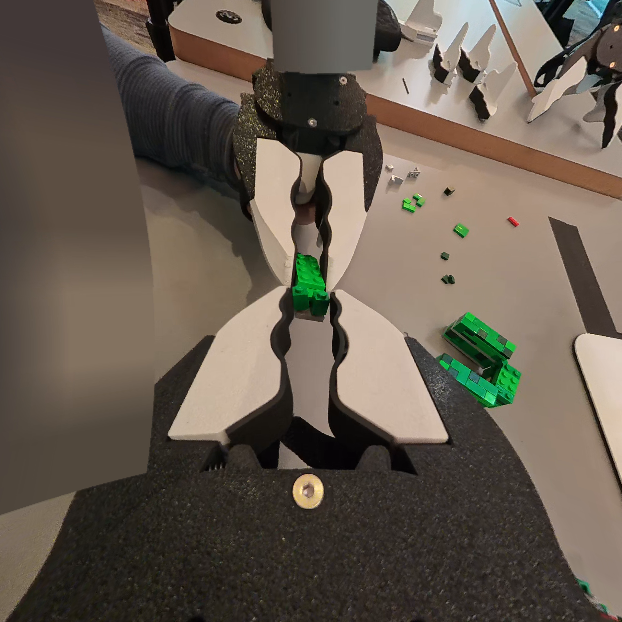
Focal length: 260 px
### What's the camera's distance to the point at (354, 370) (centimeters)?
8.0 cm

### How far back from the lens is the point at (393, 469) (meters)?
0.064 m

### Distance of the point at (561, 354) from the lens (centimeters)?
28.3 cm

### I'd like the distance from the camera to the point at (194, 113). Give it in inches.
8.9 in

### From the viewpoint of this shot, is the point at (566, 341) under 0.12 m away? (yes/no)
No

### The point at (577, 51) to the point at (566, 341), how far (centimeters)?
43.8 cm

